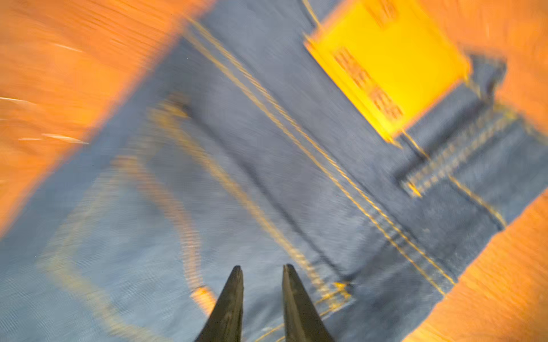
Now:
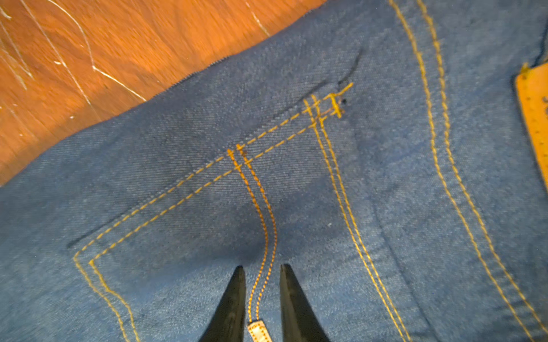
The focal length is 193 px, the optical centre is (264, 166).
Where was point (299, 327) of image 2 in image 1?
on the gripper
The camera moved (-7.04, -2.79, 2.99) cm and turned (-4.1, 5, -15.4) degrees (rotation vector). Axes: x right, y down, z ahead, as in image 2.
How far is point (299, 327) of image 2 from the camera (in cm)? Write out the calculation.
Same point in image 1: it moves with the camera, so can't triangulate
Depth by eye ≈ 6.1 cm
